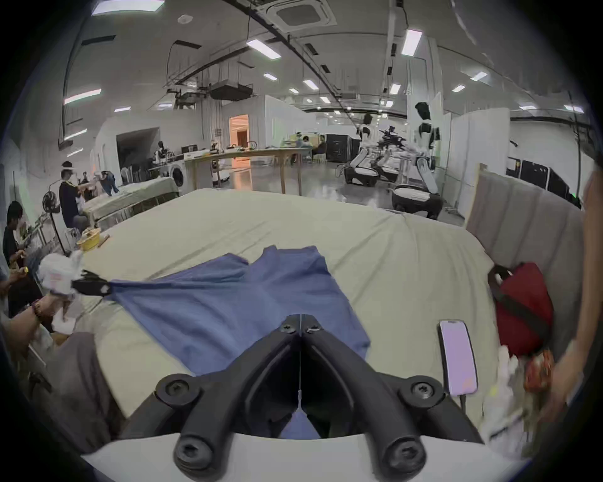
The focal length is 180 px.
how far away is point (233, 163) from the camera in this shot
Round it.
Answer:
269 inches
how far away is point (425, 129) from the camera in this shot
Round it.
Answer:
58 inches
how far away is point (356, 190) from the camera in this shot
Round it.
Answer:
125 inches
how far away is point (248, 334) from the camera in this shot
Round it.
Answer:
11 inches
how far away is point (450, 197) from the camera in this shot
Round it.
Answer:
98 inches
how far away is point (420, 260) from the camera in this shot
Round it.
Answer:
19 inches
